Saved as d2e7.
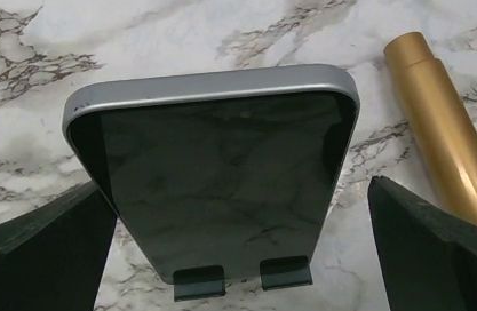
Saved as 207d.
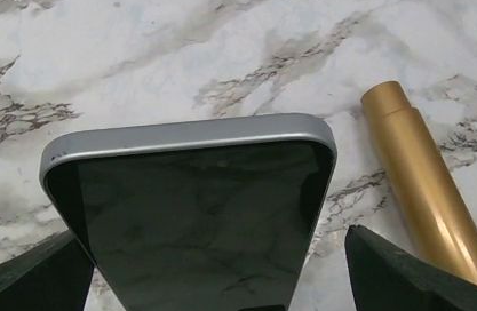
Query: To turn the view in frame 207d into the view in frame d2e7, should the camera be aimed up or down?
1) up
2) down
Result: 2)
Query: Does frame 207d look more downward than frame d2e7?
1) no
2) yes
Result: 1)
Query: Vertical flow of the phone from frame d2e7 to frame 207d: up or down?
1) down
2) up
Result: 1)
